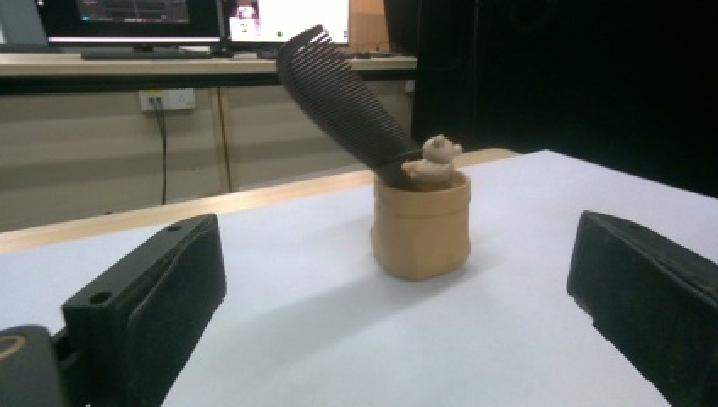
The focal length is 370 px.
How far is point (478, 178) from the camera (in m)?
0.514
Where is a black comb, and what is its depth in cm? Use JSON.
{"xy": [331, 92], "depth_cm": 21.5}
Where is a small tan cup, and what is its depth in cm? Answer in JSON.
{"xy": [420, 229], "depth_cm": 27.3}
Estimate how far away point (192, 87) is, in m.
1.190
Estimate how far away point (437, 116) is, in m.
1.469
